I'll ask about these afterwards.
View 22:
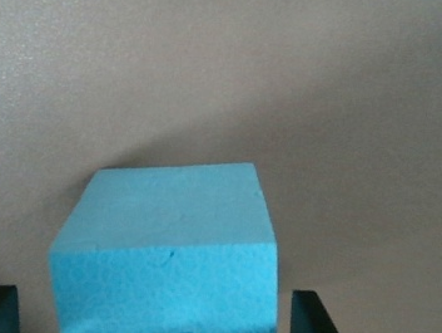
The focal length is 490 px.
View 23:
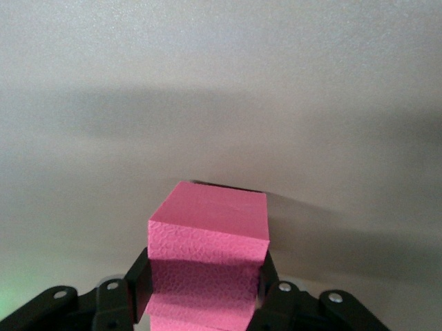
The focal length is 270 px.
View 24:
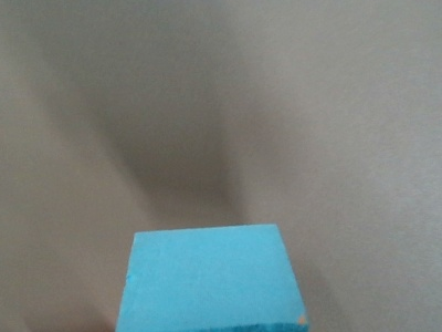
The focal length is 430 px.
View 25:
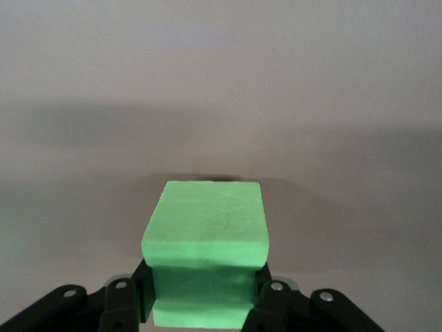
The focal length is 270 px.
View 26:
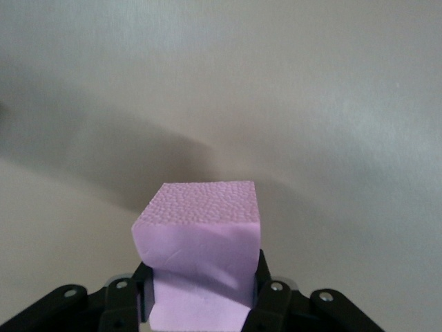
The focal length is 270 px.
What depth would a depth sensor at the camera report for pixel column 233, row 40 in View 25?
167mm
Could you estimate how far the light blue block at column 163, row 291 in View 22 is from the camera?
128mm
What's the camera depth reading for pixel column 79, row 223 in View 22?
138mm
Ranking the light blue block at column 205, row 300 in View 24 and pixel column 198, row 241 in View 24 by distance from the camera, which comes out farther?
Pixel column 198, row 241 in View 24
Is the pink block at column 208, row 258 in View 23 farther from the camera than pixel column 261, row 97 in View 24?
Nope
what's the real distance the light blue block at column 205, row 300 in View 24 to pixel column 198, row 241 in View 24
34mm
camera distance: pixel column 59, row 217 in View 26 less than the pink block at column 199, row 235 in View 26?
Nope
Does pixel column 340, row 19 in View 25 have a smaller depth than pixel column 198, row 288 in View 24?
Nope
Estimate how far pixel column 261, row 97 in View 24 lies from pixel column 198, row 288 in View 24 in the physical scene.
138mm
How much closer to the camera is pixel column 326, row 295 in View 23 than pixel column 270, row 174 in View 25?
89mm
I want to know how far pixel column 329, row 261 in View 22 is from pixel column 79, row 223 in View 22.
103mm
